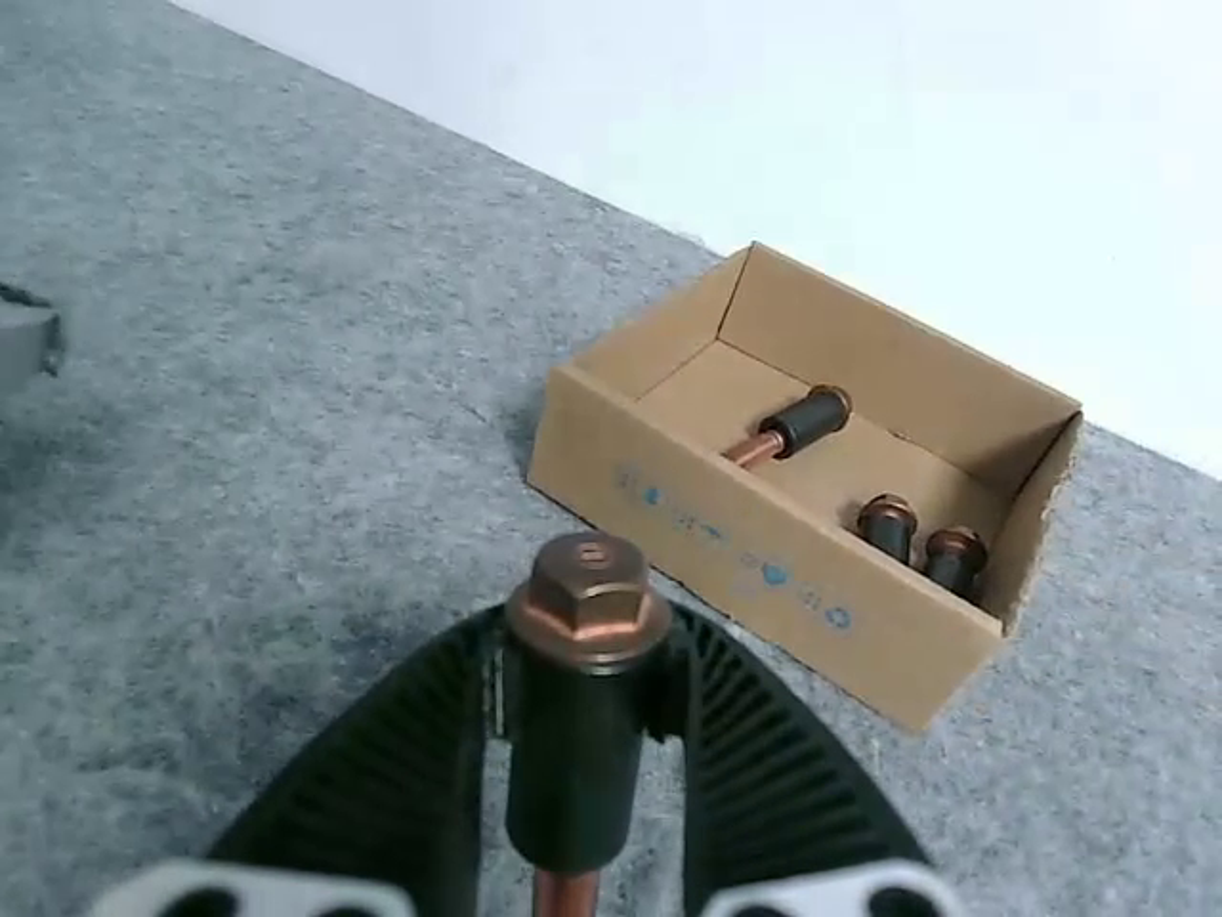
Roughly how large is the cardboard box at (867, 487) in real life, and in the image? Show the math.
True size ≈ 15.3 cm
Endpoints: (617, 328), (1025, 587)
Size in the image = √((1025 - 617)² + (587 - 328)²) = 483 px
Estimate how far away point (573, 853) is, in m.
0.12
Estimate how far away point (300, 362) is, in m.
0.32
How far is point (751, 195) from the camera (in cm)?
45.5
